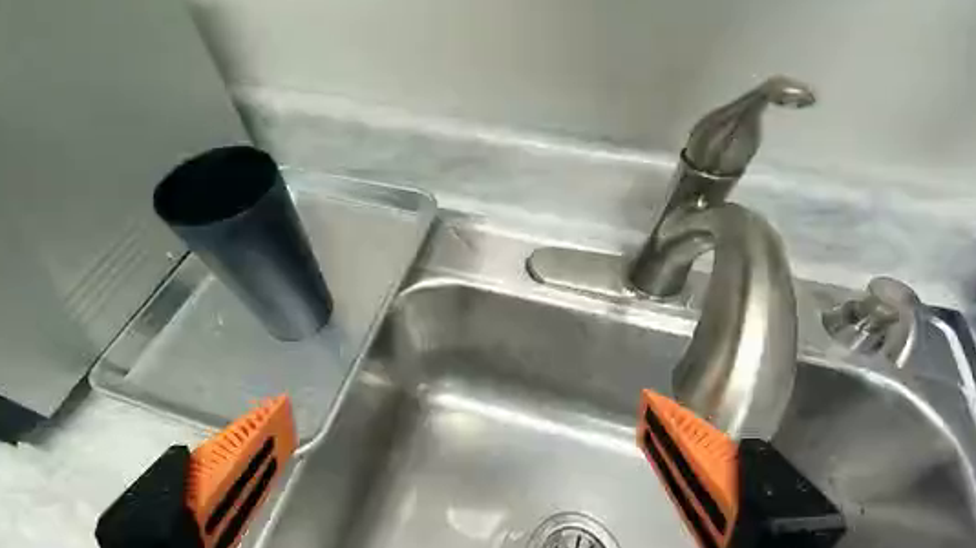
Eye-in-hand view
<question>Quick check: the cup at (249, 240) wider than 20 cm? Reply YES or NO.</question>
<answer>NO</answer>
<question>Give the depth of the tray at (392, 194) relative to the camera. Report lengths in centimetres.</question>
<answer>I'd say 53 cm.</answer>
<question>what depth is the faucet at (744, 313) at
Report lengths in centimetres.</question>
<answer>Around 20 cm.</answer>
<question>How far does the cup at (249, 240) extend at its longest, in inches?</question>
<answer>It's 7 in long.</answer>
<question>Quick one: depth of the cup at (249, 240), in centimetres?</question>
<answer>That's 31 cm.</answer>
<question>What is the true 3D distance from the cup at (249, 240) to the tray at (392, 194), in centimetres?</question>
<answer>That's roughly 24 cm.</answer>
